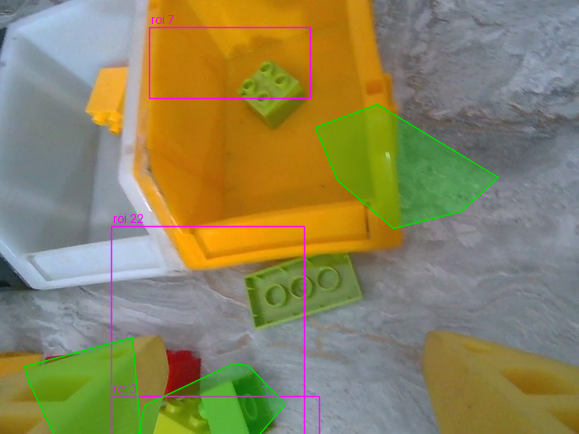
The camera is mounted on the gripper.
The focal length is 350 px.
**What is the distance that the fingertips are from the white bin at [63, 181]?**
Approx. 24.6 cm

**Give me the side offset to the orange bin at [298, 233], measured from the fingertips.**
0.3 cm to the right

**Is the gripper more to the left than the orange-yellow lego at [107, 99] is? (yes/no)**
No

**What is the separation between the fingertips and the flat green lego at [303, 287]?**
Approx. 10.9 cm

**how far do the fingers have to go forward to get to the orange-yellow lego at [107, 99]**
Approx. 20.5 cm

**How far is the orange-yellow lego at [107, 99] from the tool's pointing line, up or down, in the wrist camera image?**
4.0 cm up

